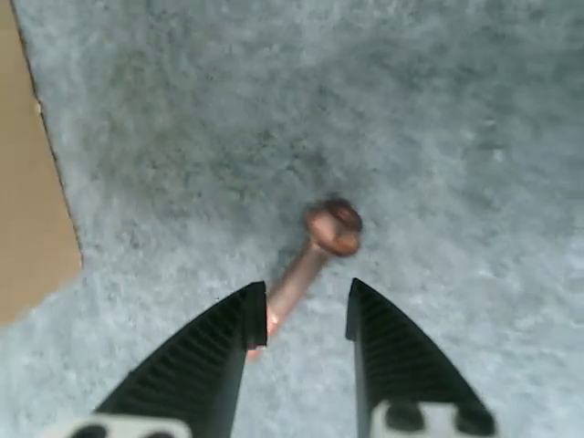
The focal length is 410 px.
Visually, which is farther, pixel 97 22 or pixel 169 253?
pixel 169 253

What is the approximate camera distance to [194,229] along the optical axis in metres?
0.153

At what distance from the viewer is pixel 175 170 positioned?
0.146m

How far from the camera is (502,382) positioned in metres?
0.147

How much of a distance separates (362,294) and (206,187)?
2.58 inches

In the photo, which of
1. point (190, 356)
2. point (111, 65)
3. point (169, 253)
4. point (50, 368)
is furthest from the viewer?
point (50, 368)

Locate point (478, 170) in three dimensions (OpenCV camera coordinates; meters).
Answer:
(0.056, -0.015, 0.123)

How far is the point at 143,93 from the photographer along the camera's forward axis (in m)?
0.138

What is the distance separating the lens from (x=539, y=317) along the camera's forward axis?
13.5 centimetres

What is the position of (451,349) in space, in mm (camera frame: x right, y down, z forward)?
(57, 46, 146)

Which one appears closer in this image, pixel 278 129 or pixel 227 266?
pixel 278 129

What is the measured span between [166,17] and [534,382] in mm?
172

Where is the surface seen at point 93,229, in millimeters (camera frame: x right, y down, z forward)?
(-78, 4, 164)

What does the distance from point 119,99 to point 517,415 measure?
0.593 feet

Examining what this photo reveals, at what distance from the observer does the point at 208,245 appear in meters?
0.154

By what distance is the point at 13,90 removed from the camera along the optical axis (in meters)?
0.138

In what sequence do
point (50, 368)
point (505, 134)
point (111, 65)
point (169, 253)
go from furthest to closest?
point (50, 368)
point (169, 253)
point (111, 65)
point (505, 134)

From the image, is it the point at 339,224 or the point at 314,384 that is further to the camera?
the point at 314,384

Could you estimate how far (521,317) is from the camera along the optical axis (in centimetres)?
13.6

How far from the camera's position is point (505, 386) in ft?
0.482

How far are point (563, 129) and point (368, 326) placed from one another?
0.251 feet

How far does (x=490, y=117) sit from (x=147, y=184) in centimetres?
11.5
